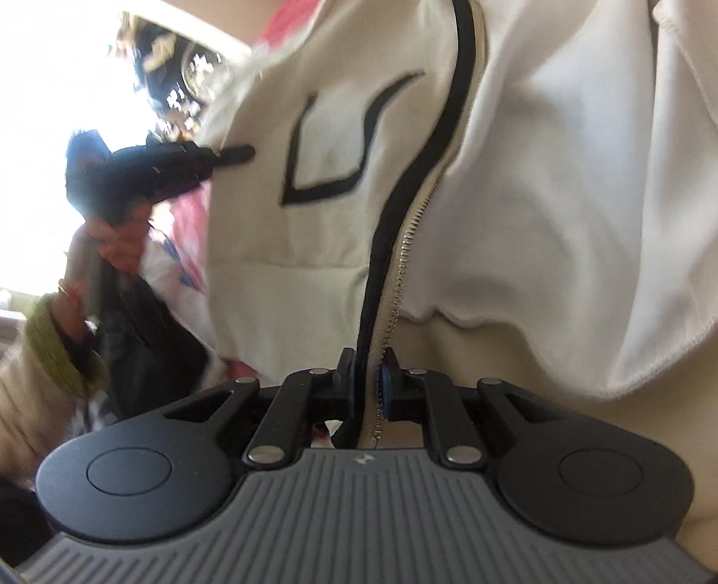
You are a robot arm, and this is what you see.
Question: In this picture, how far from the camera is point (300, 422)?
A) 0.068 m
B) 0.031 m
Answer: A

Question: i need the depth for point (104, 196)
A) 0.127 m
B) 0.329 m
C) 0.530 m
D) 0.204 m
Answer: D

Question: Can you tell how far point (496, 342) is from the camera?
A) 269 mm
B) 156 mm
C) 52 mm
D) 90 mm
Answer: B

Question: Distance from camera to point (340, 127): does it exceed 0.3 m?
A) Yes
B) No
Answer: B

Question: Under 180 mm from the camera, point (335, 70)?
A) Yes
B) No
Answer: B

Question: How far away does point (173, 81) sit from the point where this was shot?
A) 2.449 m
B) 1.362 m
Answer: B

